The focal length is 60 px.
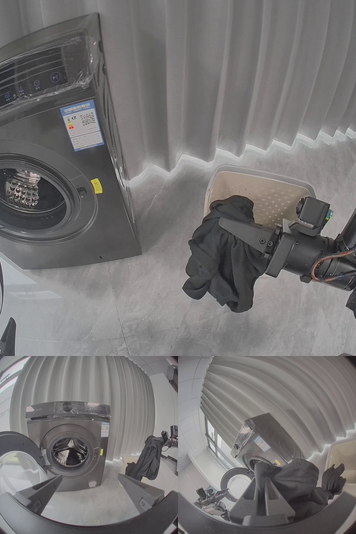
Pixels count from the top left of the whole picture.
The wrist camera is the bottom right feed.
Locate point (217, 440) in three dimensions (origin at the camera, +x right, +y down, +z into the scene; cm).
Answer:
(-205.4, -20.2, 205.1)

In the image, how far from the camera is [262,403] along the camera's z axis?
609mm

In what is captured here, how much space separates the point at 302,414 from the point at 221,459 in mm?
4299

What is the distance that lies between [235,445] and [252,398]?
575 mm

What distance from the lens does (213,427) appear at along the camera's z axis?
1.162 metres

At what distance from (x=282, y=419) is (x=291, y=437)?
0.229 m

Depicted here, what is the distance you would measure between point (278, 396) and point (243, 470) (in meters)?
0.902

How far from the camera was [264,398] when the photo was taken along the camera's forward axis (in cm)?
60.0

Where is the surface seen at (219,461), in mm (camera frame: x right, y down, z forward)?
(-2986, 1061, 3078)

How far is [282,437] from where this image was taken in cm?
53.9

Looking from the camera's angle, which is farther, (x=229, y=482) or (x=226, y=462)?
(x=226, y=462)

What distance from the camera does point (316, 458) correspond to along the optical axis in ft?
2.198

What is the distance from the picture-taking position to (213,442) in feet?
7.500

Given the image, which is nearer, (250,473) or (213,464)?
(250,473)

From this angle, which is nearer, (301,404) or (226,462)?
(301,404)

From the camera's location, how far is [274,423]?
0.579 metres

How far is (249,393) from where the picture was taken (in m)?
0.569
